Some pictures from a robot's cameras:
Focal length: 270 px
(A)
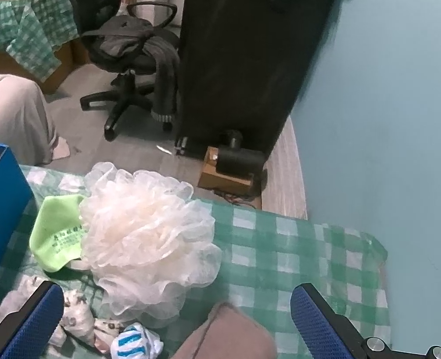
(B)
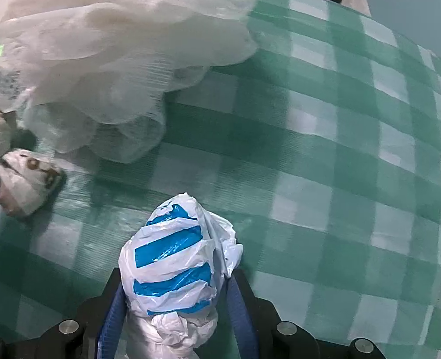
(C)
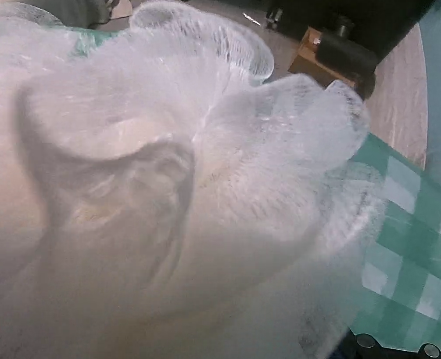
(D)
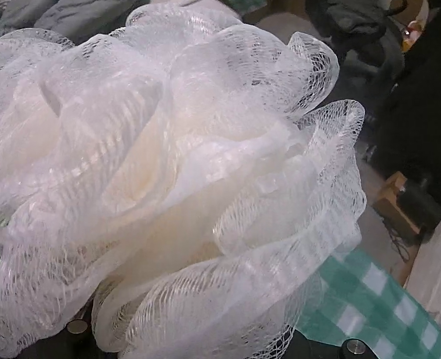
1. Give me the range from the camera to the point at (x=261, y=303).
About 6.3 cm
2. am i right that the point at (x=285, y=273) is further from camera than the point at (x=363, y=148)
No
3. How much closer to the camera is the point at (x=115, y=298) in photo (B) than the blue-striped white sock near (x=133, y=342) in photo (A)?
14.3 cm
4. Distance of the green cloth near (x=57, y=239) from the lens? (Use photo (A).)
About 29.1 cm
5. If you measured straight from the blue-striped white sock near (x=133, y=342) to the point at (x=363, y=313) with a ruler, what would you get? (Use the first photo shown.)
About 34.1 cm
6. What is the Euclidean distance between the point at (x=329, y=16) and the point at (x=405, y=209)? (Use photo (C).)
About 89.8 cm
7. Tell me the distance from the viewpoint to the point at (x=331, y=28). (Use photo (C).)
About 82.1 cm
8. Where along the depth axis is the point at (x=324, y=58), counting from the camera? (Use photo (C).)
About 84.4 cm
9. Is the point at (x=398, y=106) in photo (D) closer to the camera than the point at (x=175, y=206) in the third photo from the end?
No
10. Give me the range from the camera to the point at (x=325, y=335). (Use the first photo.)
About 7.8 cm
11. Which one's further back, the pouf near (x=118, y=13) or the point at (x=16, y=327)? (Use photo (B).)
The point at (x=16, y=327)
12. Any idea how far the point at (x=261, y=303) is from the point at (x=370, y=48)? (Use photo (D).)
About 114.4 cm
